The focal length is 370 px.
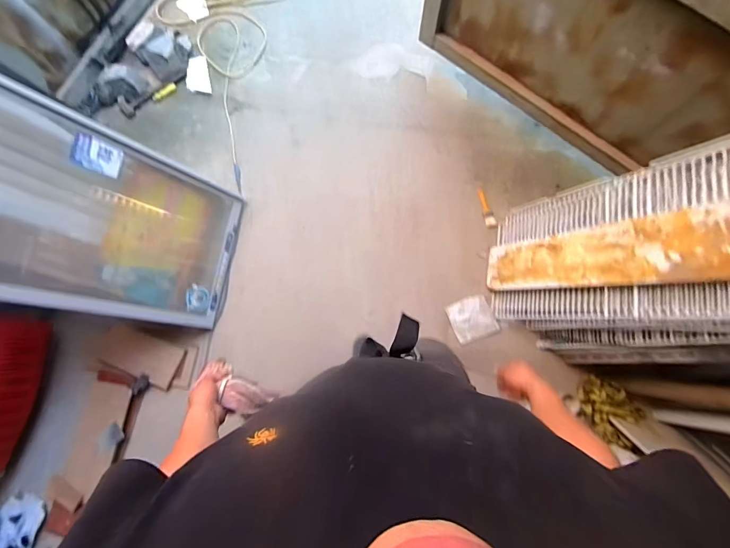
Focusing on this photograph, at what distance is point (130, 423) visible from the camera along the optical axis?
57.93 inches

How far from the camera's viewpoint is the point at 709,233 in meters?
0.870

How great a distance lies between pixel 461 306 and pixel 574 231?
511mm

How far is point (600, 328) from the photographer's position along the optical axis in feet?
4.126

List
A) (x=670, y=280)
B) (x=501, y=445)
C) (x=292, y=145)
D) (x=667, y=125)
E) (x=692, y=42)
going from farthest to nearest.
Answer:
(x=292, y=145) > (x=667, y=125) > (x=692, y=42) > (x=670, y=280) > (x=501, y=445)

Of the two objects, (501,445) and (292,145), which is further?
(292,145)

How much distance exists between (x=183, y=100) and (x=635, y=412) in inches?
95.97

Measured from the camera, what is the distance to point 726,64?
108.4cm

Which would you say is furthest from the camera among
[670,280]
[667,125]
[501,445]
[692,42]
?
[667,125]

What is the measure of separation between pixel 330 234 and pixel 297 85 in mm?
776

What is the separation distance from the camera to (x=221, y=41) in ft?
6.385

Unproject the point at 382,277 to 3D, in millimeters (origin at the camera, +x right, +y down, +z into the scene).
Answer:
(78, 15, 1639)

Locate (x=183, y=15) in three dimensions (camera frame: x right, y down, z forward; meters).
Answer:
(-0.963, -1.371, 1.975)

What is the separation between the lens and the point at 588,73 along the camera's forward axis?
138.6 cm

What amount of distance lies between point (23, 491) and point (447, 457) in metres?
1.934

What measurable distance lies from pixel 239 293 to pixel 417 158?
3.243 feet

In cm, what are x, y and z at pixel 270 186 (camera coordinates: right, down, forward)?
(-42.5, -39.7, 168.4)

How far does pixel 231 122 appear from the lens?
1.800m

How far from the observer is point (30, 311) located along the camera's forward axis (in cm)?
141.6

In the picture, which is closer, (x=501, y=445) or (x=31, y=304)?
(x=501, y=445)

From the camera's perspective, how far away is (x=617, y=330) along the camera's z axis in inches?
47.42

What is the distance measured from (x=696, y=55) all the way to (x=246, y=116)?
1.717 metres

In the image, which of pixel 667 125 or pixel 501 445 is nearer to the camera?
pixel 501 445
